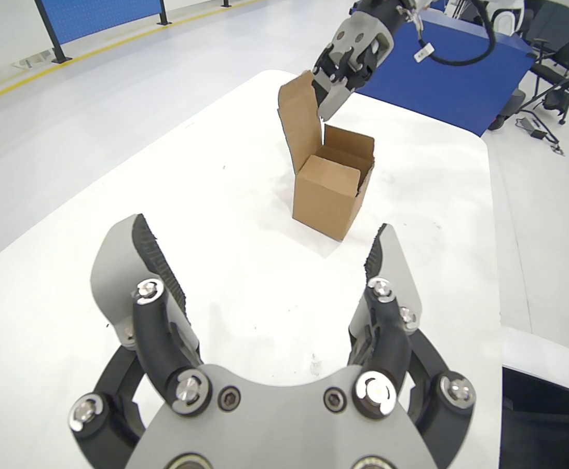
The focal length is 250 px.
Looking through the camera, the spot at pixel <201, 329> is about 0.26 m away.
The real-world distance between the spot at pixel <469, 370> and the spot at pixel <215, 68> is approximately 2.79 m.
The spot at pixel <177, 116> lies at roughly 1.73 m from the camera.
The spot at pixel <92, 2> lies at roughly 2.16 m from the camera.
